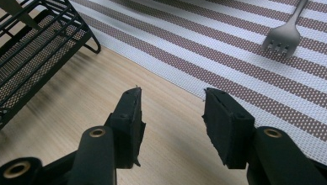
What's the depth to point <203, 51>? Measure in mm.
170
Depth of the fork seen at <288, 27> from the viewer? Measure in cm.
16.3
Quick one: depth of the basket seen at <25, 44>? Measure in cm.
12.9
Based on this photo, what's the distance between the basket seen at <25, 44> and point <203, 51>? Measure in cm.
14.3
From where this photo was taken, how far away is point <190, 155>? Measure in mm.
131
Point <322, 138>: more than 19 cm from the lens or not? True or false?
false
